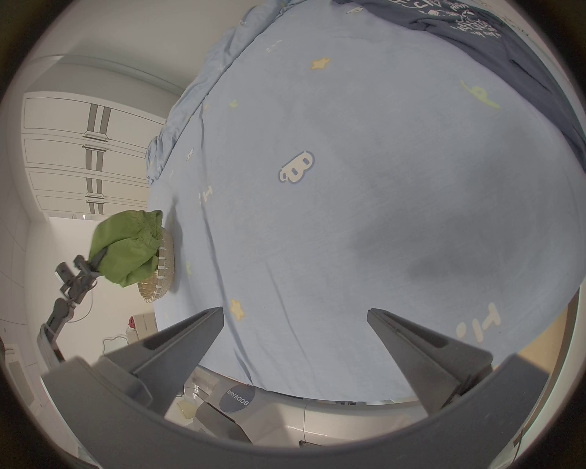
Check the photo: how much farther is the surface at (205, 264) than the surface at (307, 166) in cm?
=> 11.9
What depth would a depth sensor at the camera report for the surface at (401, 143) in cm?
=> 12.0
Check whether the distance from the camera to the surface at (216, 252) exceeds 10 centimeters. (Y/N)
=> Y
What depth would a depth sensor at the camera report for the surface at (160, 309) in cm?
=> 57.5
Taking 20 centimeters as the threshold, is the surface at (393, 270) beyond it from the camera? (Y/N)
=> N
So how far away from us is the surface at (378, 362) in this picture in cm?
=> 11.7
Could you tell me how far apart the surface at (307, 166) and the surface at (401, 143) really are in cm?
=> 10.4
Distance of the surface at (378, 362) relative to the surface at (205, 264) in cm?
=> 32.5
